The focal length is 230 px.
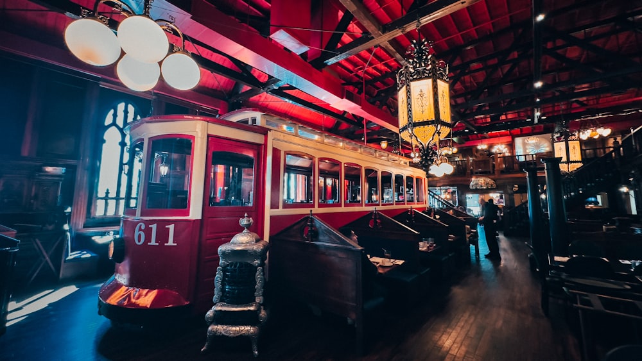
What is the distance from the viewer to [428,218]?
596 cm

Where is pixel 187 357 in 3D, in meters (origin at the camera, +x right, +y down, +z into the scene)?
(-1.51, 2.01, 2.58)

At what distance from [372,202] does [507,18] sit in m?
5.15

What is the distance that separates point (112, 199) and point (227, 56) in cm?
489

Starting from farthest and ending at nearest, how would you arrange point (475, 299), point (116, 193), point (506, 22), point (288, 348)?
point (116, 193) > point (506, 22) > point (475, 299) > point (288, 348)

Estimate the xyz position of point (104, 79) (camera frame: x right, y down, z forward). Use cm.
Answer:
(-554, -258, 582)

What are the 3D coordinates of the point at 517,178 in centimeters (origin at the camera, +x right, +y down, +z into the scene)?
(1255, -12, 1451)

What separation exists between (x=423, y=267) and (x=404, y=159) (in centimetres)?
513

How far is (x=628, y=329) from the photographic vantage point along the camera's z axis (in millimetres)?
2988

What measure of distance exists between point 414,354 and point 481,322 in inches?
58.0

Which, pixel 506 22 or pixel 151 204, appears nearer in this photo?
pixel 151 204

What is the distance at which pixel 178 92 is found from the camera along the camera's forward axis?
6645mm

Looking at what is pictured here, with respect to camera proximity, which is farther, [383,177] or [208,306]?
[383,177]

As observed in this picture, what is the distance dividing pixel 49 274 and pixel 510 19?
11439 millimetres

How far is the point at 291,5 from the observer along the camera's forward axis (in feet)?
12.1

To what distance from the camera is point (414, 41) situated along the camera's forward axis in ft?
11.8

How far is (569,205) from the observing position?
10188 mm

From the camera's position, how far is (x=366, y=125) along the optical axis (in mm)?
10312

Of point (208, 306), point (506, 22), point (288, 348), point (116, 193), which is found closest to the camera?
point (288, 348)

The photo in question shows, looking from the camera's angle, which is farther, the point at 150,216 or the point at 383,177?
the point at 383,177

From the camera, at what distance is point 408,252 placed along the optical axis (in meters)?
4.38

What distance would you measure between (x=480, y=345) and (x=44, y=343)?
5394 millimetres

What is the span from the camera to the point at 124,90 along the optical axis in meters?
6.27
